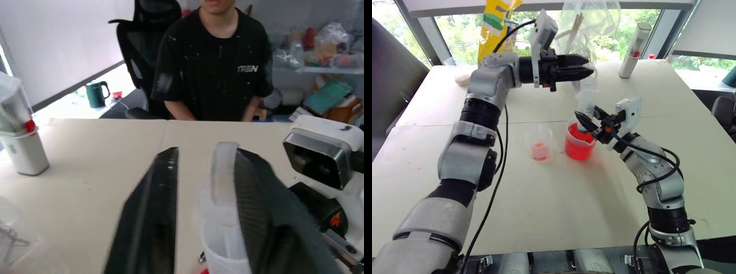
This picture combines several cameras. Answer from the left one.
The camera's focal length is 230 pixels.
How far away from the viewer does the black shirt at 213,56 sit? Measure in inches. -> approximately 33.0 in
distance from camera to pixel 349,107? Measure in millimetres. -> approximately 1390 mm
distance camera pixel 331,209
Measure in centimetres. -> approximately 16.1 cm
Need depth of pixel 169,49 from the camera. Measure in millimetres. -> approximately 841 mm
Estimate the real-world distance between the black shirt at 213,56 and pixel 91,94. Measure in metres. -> approximately 0.941 m
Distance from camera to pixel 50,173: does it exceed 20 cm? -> yes
